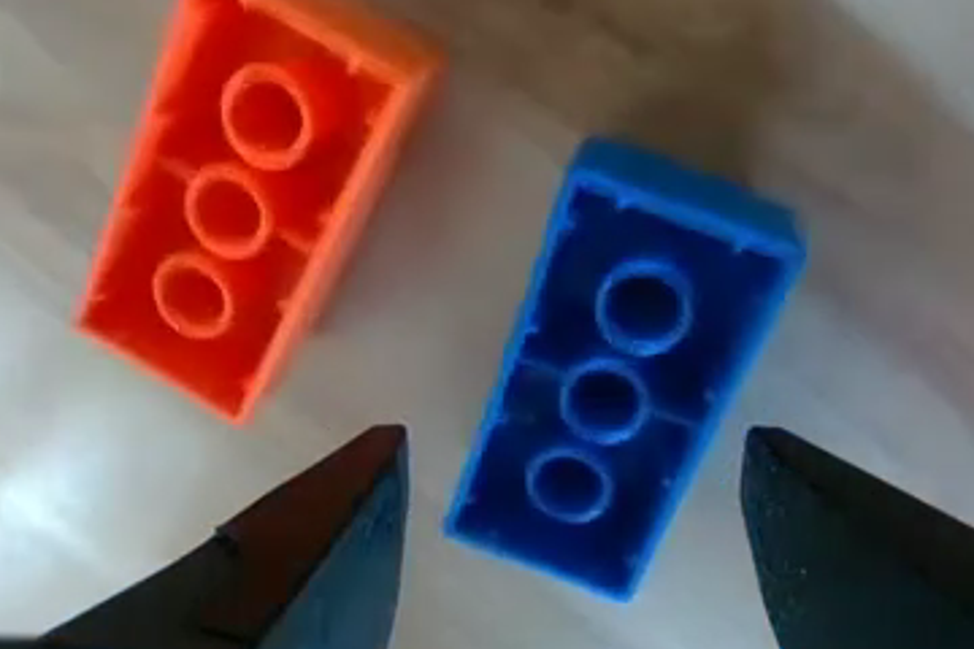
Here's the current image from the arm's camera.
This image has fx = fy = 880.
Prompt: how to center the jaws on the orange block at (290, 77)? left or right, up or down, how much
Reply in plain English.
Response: Move 39 millimetres left and 46 millimetres up.

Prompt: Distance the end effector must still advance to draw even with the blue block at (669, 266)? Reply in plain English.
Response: 16 millimetres.

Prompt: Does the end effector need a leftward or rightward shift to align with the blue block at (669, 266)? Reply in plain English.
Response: Right, no doubt.

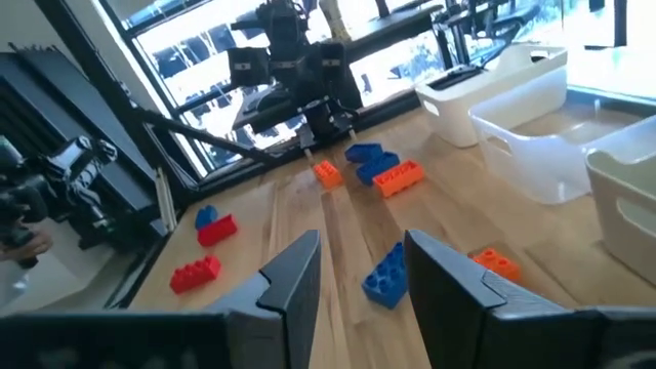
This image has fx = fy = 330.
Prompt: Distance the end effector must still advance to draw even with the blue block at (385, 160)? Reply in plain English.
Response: 402 millimetres.

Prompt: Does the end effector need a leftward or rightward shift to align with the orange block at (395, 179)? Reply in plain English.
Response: Right, no doubt.

